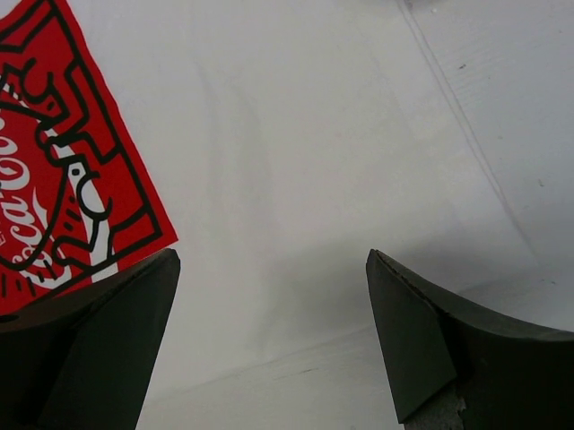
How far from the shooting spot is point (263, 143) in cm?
25.3

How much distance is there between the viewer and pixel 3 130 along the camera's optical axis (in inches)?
13.03

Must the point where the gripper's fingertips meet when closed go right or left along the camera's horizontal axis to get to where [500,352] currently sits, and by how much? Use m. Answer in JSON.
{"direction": "right", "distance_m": 0.042}

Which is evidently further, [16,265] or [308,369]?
[16,265]

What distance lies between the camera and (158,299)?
0.415ft

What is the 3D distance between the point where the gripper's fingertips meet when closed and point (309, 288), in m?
0.111

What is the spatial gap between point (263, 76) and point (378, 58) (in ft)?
0.261

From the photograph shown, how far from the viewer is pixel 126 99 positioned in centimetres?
28.5

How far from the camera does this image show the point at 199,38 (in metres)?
0.260

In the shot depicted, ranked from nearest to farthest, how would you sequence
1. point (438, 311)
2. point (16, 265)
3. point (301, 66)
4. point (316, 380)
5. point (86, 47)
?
point (438, 311) → point (301, 66) → point (316, 380) → point (86, 47) → point (16, 265)

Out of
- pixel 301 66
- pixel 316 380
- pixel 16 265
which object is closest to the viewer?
pixel 301 66

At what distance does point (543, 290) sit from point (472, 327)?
7.09 inches

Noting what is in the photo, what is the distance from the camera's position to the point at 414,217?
22.6cm

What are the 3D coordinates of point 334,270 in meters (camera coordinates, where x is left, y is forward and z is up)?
(-0.033, 0.246, -0.035)

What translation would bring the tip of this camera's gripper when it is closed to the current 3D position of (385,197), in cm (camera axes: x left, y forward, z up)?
(-7.1, 8.1, 3.2)

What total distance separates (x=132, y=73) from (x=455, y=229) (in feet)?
0.883

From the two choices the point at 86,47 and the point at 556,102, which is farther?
the point at 86,47

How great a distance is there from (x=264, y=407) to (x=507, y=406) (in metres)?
0.249

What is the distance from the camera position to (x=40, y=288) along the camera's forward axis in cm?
33.8

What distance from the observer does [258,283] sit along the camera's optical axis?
265mm

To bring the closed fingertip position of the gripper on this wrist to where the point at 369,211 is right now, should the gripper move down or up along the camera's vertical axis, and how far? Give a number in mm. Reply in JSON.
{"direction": "up", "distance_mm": 22}

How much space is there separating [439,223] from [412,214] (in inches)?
0.68

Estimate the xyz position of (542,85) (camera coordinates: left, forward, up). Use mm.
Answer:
(-146, 198, 77)

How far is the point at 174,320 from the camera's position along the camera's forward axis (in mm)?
292

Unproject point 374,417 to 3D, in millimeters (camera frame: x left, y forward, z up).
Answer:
(-62, 248, -140)

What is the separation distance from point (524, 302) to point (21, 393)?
9.60 inches

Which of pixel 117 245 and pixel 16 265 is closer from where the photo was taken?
pixel 117 245
